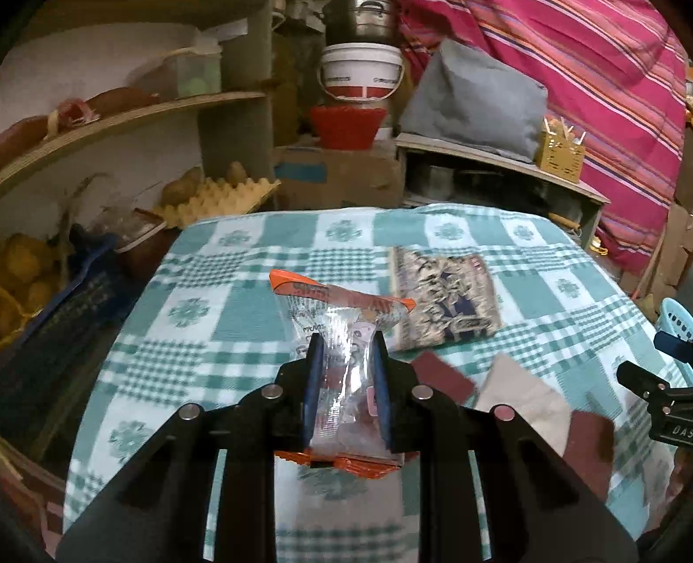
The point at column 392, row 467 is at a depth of 8.9 cm.
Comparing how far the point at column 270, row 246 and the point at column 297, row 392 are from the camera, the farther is the point at column 270, row 246.
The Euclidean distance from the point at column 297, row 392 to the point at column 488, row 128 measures 91.7 cm.
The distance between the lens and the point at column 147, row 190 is 53.6 cm.
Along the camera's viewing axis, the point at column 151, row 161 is 52.5 cm out.
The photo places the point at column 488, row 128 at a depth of 67.6 cm.
